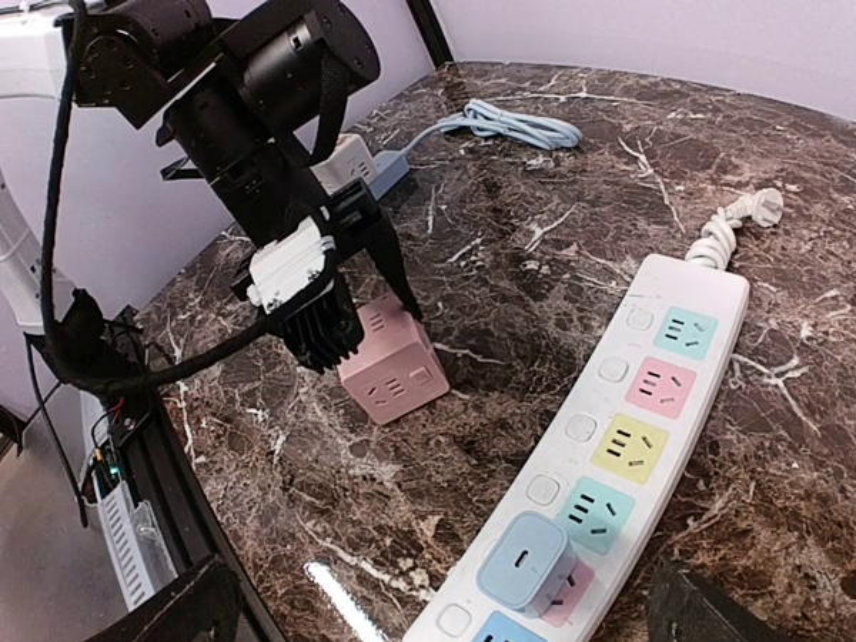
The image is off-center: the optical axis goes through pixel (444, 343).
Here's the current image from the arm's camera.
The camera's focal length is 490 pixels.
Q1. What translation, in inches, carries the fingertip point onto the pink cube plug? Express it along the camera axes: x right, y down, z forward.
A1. (-1.3, -1.5, 8.7)

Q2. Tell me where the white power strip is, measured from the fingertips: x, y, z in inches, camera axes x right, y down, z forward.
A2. (3.9, 0.3, 5.9)

